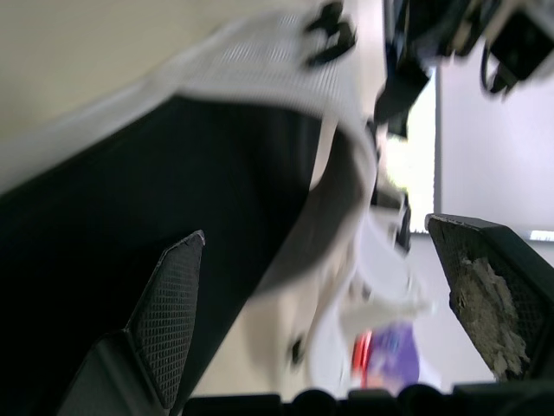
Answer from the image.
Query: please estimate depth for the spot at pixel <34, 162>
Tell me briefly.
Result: About 2.9 inches from the camera.
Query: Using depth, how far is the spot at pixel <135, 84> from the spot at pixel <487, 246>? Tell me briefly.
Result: Approximately 4.3 inches.
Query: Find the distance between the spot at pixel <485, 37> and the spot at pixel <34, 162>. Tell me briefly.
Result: Around 10.3 inches.
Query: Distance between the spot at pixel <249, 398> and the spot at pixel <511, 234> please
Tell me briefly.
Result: Roughly 2.6 inches in a straight line.
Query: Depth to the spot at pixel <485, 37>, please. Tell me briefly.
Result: Depth: 8.7 inches.
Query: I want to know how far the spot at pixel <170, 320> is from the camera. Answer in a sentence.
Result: It's about 2.9 inches away.
